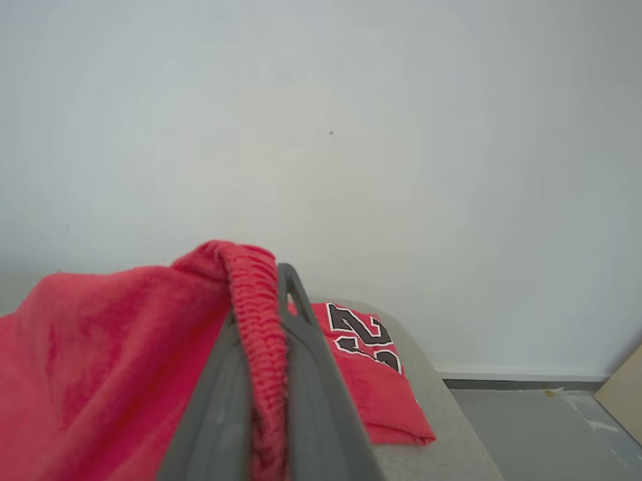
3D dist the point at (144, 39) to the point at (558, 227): 28.0 inches
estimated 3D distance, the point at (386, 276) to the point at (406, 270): 1.4 inches
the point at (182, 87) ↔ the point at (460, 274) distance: 21.6 inches
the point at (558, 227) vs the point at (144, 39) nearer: the point at (144, 39)
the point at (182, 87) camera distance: 16.7 inches
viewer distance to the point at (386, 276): 23.7 inches
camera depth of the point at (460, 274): 24.7 inches
